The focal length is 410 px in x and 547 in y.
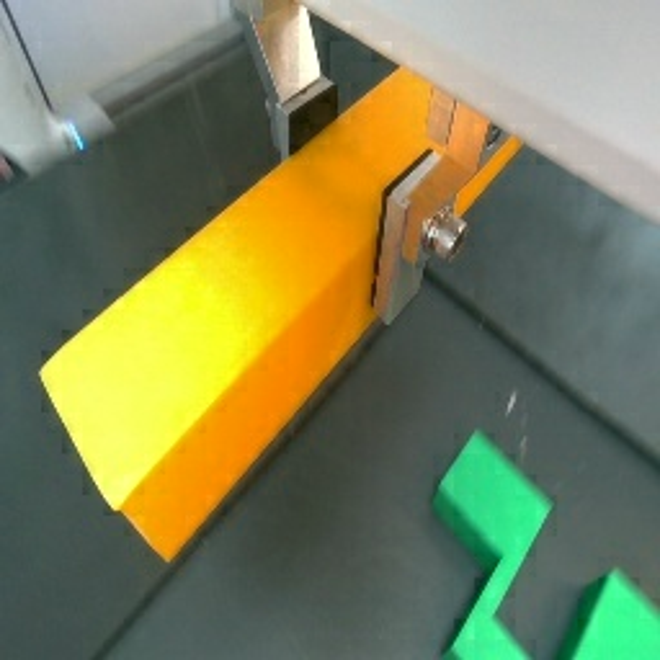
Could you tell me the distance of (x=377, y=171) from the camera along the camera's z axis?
0.141 m

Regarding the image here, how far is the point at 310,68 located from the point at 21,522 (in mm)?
246

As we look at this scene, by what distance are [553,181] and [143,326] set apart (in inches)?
13.49

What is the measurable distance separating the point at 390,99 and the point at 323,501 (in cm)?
22.2

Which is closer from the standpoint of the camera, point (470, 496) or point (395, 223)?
point (395, 223)

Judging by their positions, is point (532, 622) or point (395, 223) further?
point (532, 622)

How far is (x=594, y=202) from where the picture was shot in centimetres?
32.2

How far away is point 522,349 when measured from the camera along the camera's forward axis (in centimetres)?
36.4

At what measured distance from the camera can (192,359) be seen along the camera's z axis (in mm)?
106

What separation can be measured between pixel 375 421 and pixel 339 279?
0.230m

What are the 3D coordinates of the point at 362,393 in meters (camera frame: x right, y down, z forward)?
(0.035, 0.039, 0.350)

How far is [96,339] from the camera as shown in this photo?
0.109 m

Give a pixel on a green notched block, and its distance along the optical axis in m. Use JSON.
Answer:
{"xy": [504, 529], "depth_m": 0.265}

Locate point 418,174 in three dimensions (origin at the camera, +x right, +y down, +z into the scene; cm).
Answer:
(2.9, -3.6, 12.0)

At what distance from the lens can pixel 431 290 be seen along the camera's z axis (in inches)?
15.93

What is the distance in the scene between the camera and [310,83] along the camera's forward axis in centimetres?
14.3

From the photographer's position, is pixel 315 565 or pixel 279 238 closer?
pixel 279 238

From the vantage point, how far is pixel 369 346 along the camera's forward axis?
37.3 cm
